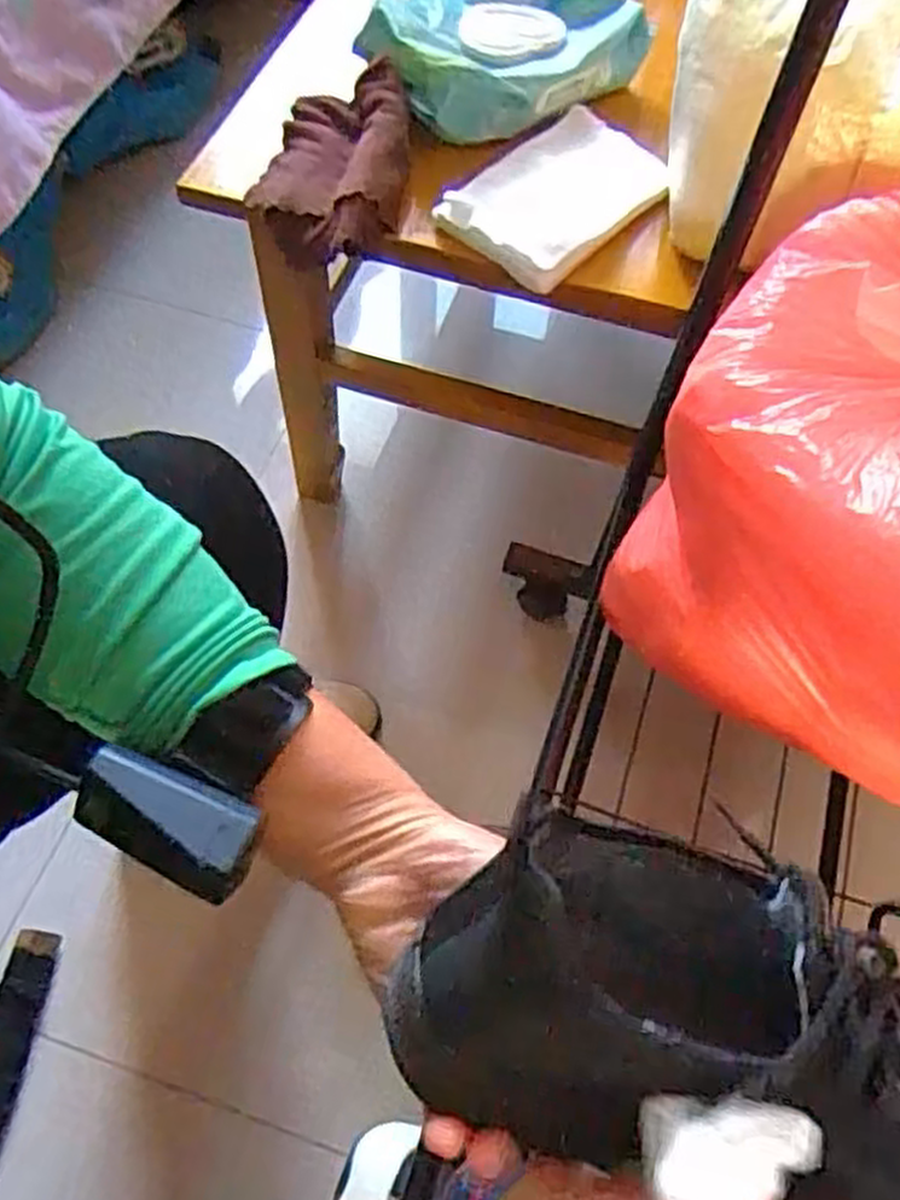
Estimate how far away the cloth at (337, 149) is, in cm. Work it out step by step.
Opposite edges: (370, 64), (368, 249)
Physical size ≈ 13.1 cm
Apparent size = sqrt((370 - 368)^2 + (249 - 64)^2) = 185 px
Focal length ≈ 900 px
Depth = focal length * physical size / apparent size = 900 * 13.1 / 185 = 63.7 cm
